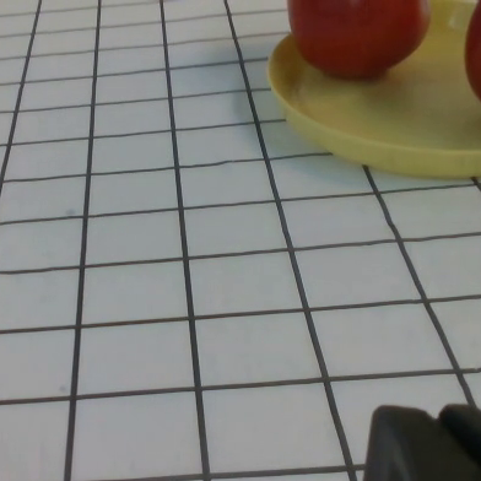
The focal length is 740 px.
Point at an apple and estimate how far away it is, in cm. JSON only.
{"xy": [355, 39], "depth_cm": 40.0}
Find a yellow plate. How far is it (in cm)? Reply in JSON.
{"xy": [417, 122], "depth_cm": 40.2}
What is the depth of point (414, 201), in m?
0.354
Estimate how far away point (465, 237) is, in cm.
33.1
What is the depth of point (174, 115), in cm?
44.2
